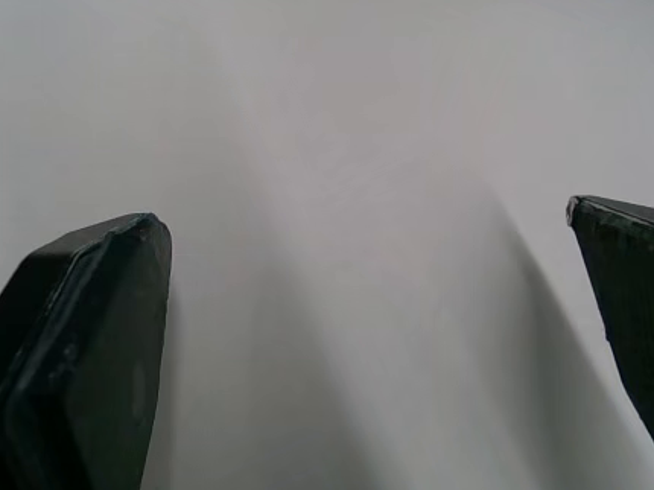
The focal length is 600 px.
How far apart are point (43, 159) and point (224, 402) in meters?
0.06

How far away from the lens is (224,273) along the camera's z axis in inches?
4.45

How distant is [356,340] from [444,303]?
0.02 meters

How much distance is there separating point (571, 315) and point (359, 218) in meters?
0.04

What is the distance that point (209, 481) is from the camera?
0.10 m

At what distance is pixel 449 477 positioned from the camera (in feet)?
0.32

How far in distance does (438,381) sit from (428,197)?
37 mm

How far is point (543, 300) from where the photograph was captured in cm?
11.2

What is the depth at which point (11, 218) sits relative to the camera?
4.50 inches

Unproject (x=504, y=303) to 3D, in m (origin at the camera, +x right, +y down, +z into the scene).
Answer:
(0.033, 0.011, 0.112)

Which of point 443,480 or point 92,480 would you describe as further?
point 443,480

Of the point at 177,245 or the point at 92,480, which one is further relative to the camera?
the point at 177,245

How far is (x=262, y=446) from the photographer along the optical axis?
0.326ft

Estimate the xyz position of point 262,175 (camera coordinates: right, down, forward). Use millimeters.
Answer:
(-14, -15, 123)

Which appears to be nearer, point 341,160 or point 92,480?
point 92,480

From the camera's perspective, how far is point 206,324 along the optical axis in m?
0.11

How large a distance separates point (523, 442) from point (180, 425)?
0.188 ft

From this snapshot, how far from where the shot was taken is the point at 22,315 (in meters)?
0.06

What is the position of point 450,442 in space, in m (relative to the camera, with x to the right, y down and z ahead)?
(0.021, 0.033, 0.101)

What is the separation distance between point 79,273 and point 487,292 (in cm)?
7.4

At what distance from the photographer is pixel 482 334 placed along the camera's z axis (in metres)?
0.11
